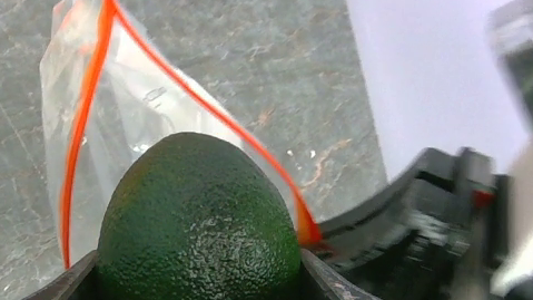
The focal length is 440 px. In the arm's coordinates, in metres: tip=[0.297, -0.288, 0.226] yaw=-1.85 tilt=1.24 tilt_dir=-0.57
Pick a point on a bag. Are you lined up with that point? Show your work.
Bag: at (115, 97)
Spot straight below the gripper: (200, 259)
Error right in the picture ≈ 0.070 m, after correcting for the viewing angle (in raw pixels, the point is left of the landing spot)
Error up in the picture ≈ 0.171 m
Picture right, in the arm's axes = (cos(yaw), sin(yaw)) = (cos(-1.85), sin(-1.85)) = (-0.276, -0.961)
Picture up, in the arm's axes = (-sin(yaw), cos(yaw)) = (0.961, -0.276)
Move = error right × picture right + error up × picture up = 0.070 × (-0.276, -0.961) + 0.171 × (0.961, -0.276) = (0.145, -0.114) m
Goal = tip + move = (0.297, -0.288) + (0.145, -0.114) = (0.442, -0.402) m
Distance to move = √(0.145² + (-0.114)²) = 0.184 m
Lined up (within 0.02 m)? 0.184 ≥ 0.02, so no
